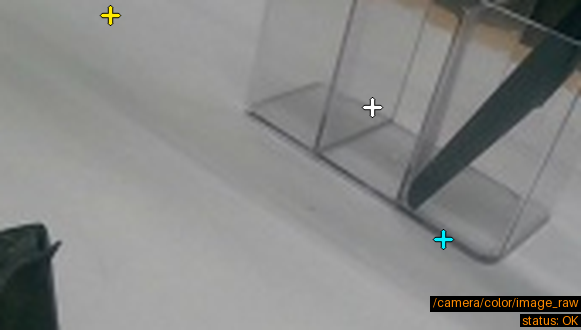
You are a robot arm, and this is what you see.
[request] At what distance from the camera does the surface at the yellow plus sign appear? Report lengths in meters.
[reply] About 0.376 meters.
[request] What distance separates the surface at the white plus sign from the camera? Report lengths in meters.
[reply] About 0.274 meters.
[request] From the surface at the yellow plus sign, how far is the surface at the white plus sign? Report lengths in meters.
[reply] About 0.166 meters.
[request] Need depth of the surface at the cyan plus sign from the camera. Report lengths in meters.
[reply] About 0.271 meters.
